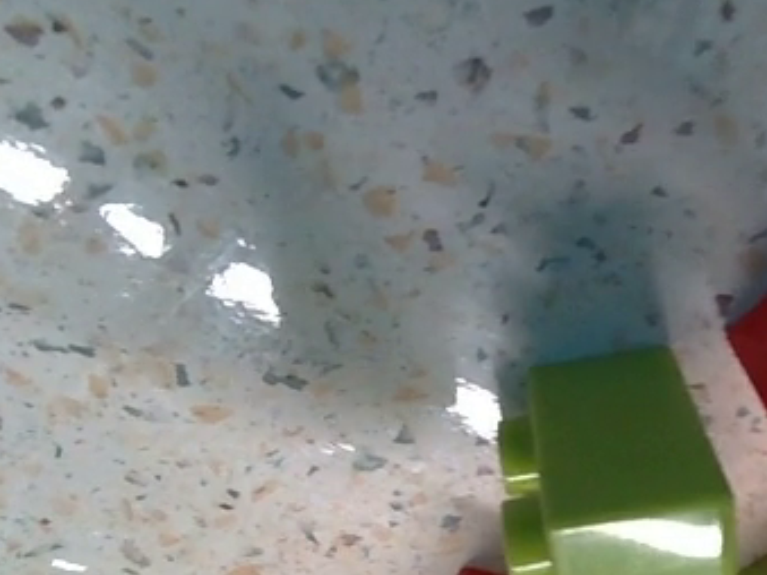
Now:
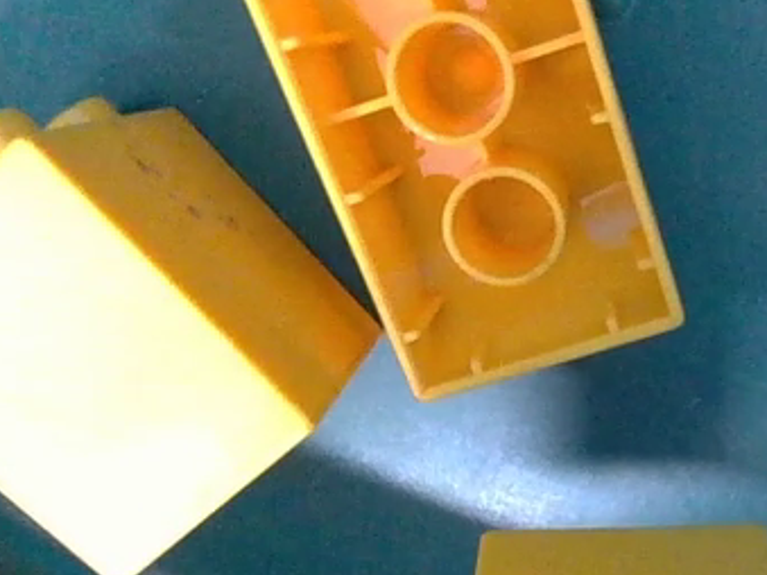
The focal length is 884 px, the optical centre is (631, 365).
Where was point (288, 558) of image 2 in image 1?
out of view
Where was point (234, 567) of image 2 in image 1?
out of view
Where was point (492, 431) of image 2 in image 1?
out of view
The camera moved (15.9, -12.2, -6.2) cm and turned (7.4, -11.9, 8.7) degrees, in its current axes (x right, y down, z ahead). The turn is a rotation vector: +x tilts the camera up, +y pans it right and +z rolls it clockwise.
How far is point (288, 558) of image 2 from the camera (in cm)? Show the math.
In image 1: out of view, so can't triangulate
Estimated depth ≈ 13.1 cm
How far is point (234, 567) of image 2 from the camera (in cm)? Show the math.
In image 1: out of view, so can't triangulate
Estimated depth ≈ 13.1 cm
